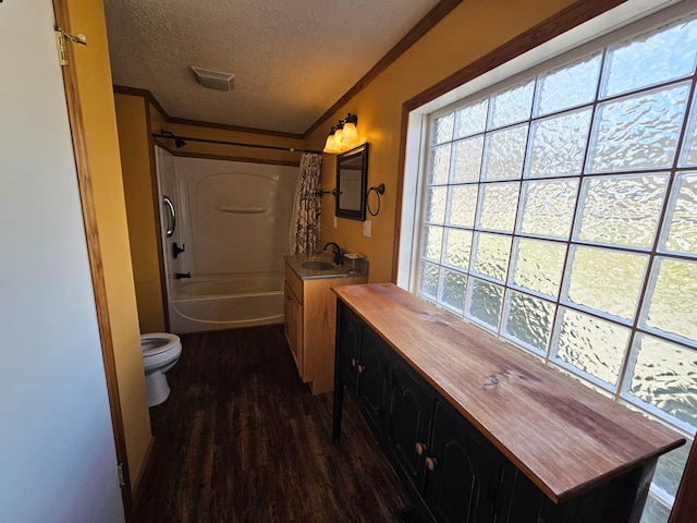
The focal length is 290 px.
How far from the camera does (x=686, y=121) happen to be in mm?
718

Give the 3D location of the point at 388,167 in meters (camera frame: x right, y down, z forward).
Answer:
(0.25, -0.60, 1.81)

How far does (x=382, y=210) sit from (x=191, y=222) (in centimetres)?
272

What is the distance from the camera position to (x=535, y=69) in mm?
1069

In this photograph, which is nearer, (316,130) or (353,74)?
(353,74)

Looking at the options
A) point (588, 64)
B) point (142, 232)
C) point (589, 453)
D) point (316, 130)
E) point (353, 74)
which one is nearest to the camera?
point (589, 453)

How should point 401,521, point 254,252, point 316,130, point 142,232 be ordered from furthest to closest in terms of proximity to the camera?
point 254,252, point 316,130, point 142,232, point 401,521

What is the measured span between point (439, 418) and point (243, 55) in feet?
7.12

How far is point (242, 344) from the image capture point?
9.22ft

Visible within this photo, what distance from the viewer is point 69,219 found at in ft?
2.94

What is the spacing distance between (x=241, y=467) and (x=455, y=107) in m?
2.17

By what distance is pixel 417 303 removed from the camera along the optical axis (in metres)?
1.39

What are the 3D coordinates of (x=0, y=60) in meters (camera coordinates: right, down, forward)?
(-0.79, -0.46, 0.65)

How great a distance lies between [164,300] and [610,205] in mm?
3320

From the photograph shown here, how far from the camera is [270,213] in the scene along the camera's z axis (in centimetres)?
388

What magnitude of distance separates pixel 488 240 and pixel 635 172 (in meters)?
0.53

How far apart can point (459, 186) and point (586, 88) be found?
0.60 m

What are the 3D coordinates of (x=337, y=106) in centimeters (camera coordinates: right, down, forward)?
(-10, -137, 253)

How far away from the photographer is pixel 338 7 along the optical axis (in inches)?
52.4

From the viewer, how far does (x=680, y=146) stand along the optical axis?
0.73 metres

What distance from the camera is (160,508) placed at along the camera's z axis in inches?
50.8

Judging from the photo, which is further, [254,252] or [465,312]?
[254,252]

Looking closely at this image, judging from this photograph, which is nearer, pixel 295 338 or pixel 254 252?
pixel 295 338
